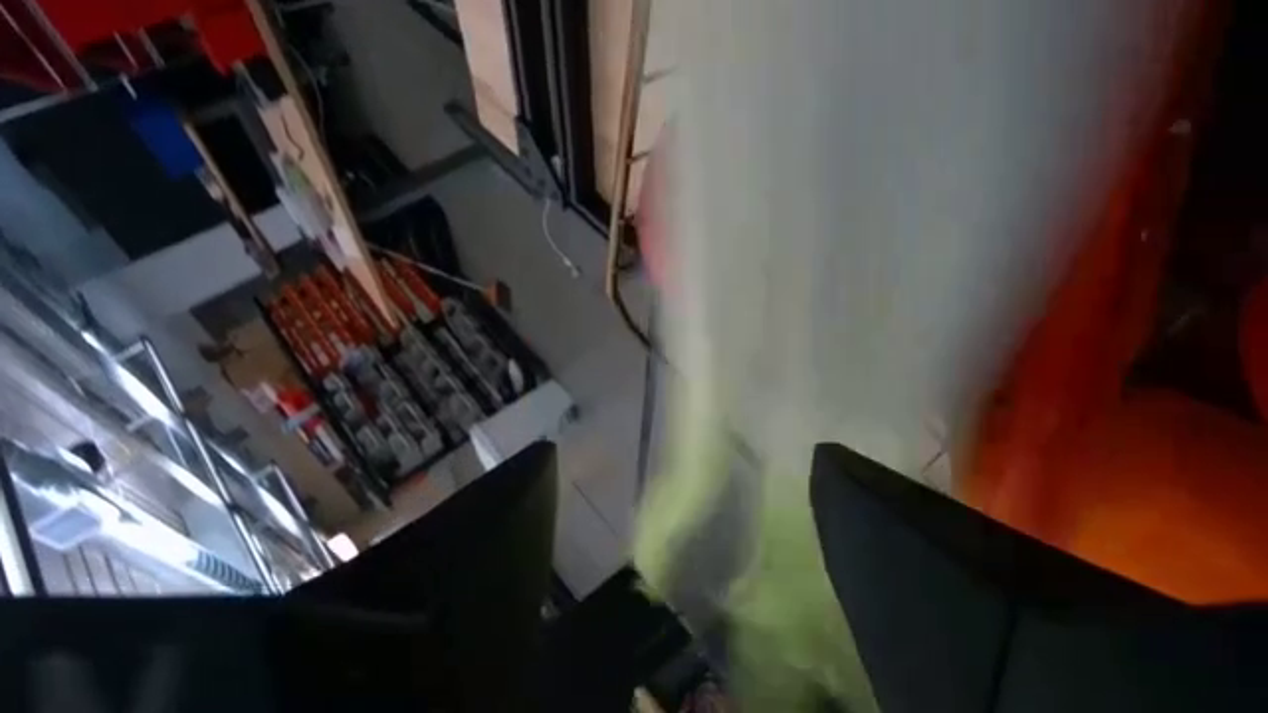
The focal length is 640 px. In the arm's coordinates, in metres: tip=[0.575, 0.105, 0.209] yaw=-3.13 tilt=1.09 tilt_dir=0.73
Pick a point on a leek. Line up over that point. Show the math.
Leek: at (833, 298)
Going straight down, the gripper lands at: (996, 273)
Error right in the picture ≈ -0.023 m
Error up in the picture ≈ -0.017 m
Picture right, in the arm's axes = (cos(yaw), sin(yaw)) = (cos(-3.13), sin(-3.13)) = (-1.000, -0.012)
Picture up, in the arm's axes = (-sin(yaw), cos(yaw)) = (0.012, -1.000)
Move = error right * picture right + error up * picture up = -0.023 * (-1.000, -0.012) + (-0.017) * (0.012, -1.000) = (0.023, 0.017) m
Goal = tip + move = (0.575, 0.105) + (0.023, 0.017) = (0.598, 0.122) m
Distance to move = sqrt(0.023^2 + 0.017^2) = 0.029 m
Lined up already (within 0.02 m)? 0.029 >= 0.02, so no
